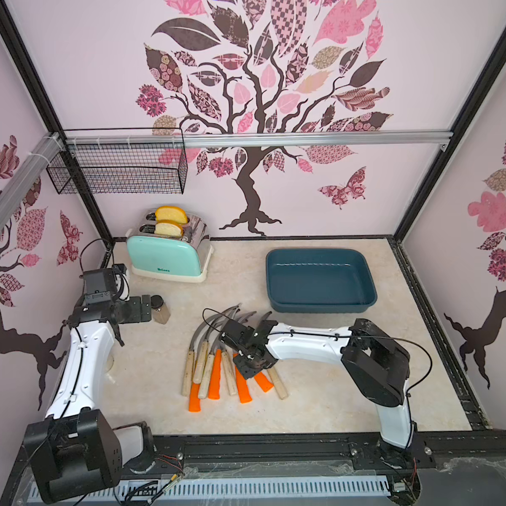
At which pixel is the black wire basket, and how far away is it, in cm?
(79, 169), 99.4 cm
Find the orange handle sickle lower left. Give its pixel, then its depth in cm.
(195, 398), 83.5 cm
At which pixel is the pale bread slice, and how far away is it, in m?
(163, 228), 1.004 m
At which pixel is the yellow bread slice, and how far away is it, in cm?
(172, 213), 102.7 cm
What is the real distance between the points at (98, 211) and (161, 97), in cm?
50.2
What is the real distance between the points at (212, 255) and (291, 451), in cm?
67.7
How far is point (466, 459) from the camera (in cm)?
74.2
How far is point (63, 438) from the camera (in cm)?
43.4
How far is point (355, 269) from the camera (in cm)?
111.8
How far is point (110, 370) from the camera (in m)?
0.904
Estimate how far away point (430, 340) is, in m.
0.957
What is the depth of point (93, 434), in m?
0.398
